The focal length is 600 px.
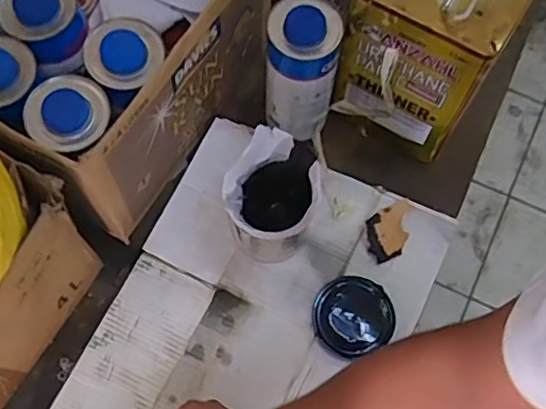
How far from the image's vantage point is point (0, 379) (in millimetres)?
633

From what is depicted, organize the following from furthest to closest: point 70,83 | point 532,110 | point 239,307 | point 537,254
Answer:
point 532,110, point 537,254, point 239,307, point 70,83

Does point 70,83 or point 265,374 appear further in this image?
point 265,374

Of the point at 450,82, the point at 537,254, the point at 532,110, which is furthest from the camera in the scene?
the point at 532,110

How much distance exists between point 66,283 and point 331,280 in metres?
0.320

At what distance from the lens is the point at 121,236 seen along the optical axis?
759 millimetres

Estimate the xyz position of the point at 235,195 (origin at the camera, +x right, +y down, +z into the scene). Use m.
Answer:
(-0.044, -0.008, 0.690)

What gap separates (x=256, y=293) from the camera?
0.744 m

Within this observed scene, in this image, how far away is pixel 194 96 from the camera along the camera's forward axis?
2.450ft

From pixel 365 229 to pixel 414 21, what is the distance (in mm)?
260

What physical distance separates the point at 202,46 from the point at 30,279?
1.022 feet

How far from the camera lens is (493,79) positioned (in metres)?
0.863

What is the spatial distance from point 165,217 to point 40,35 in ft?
0.831

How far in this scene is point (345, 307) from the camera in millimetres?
743

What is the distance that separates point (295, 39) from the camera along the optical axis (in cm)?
67.6

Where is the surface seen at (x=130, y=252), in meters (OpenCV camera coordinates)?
(-0.184, 0.064, 0.766)

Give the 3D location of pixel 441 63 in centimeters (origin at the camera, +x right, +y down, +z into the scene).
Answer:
(17.8, -14.6, 65.3)

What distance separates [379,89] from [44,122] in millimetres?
389

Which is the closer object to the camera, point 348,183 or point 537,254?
point 348,183

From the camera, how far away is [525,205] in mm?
1589

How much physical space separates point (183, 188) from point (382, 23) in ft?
1.045

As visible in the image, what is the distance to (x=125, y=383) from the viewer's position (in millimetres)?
698
